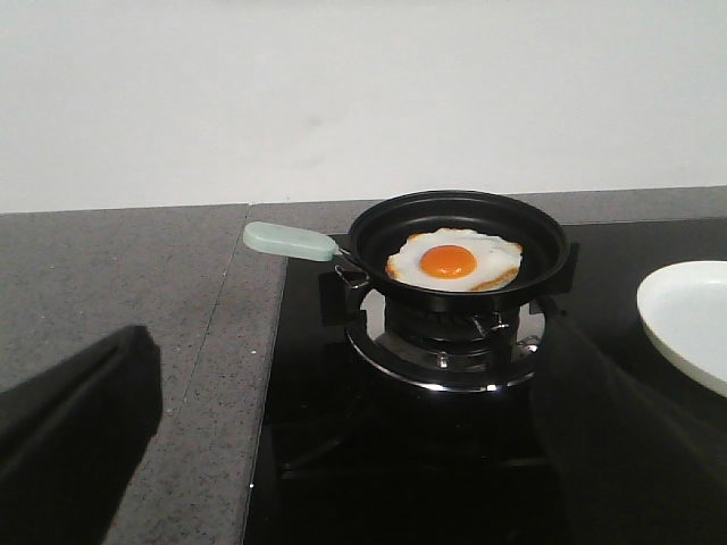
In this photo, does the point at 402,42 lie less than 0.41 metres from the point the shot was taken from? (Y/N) N
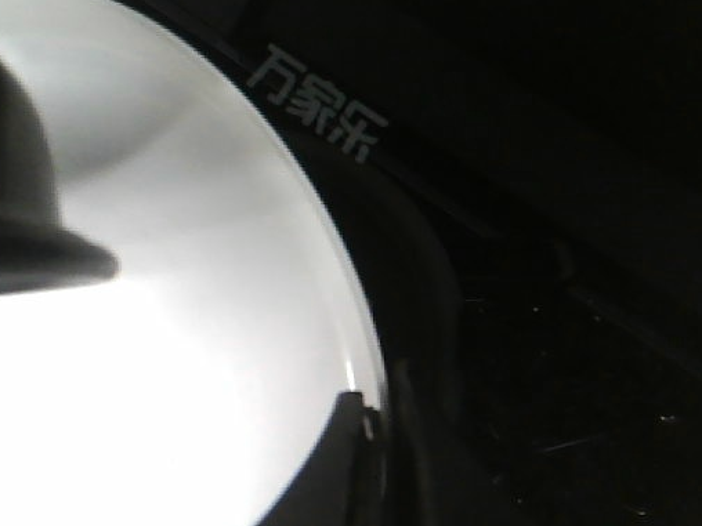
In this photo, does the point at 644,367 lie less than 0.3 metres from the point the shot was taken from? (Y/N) Y
